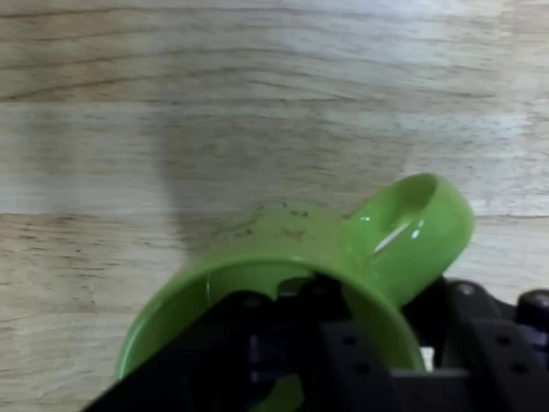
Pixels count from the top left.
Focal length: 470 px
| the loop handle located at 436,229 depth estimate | 0.142 meters |
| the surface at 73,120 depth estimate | 0.208 meters |
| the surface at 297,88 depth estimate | 0.198 meters |
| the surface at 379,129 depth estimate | 0.200 meters |
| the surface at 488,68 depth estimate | 0.191 meters |
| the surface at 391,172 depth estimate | 0.205 meters |
